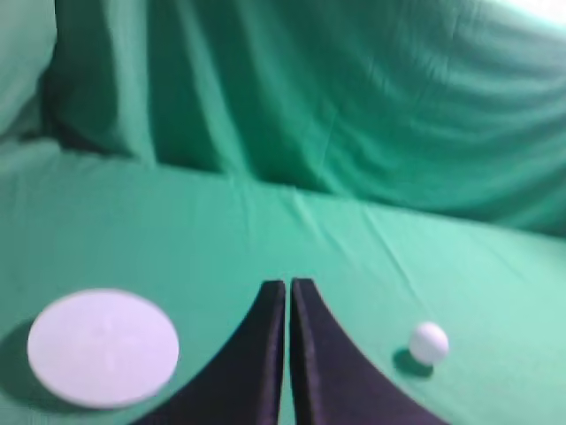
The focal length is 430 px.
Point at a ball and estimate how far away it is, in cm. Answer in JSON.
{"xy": [429, 347], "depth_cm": 43.7}
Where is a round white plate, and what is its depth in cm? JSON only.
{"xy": [103, 345], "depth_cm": 36.0}
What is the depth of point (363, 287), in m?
0.555
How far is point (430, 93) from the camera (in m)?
0.760
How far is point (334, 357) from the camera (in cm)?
8.0
